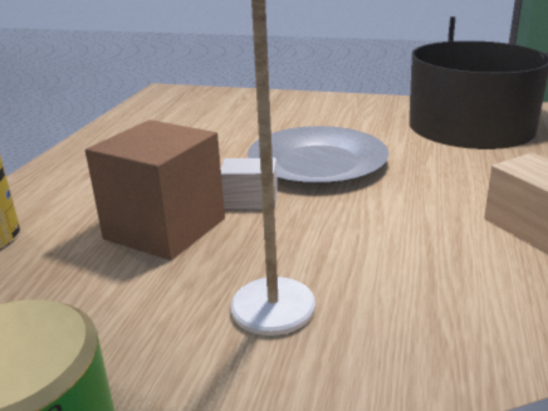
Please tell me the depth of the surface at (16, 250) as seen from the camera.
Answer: 51.6 centimeters.
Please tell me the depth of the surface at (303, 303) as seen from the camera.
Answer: 41.9 centimeters.
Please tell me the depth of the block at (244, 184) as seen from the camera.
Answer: 55.0 centimeters.
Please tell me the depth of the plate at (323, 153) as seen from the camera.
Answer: 66.8 centimeters.
